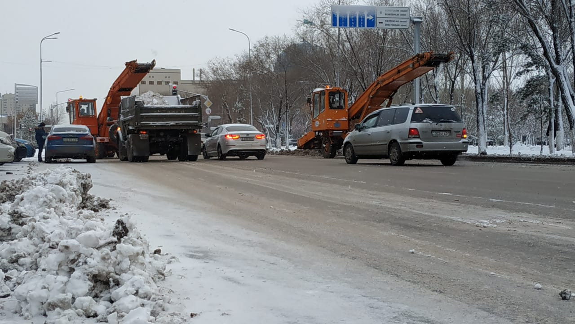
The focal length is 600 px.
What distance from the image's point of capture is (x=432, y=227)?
22.5 feet

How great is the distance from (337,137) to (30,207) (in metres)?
22.2

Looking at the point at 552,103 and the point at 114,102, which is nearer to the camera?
the point at 114,102

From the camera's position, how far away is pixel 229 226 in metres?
7.11

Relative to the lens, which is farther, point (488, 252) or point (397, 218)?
point (397, 218)

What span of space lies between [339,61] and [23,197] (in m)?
37.3

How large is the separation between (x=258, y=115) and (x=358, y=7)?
1661 inches

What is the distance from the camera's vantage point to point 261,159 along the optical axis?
982 inches

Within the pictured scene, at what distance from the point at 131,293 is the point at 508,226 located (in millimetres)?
4721

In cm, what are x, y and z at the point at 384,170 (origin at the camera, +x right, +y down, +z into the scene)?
(264, 24, 1630)

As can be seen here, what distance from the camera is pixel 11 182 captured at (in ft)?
27.3

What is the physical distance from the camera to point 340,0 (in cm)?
4081

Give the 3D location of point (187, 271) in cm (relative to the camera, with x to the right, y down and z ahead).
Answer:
(-79, 87, 478)

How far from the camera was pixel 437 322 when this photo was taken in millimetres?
3555

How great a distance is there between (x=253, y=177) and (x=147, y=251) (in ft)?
31.8

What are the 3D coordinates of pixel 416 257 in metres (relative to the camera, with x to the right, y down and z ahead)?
(1.14, 0.85, 5.34)

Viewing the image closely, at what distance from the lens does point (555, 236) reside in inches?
245

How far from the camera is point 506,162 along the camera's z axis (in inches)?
846

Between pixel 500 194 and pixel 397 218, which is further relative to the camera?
pixel 500 194

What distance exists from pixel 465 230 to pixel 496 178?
7.05m

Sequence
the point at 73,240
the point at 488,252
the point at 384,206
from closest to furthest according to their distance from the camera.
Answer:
1. the point at 73,240
2. the point at 488,252
3. the point at 384,206

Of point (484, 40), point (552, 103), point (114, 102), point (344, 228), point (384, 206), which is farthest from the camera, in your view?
point (552, 103)

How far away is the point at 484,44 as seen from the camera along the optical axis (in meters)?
35.8
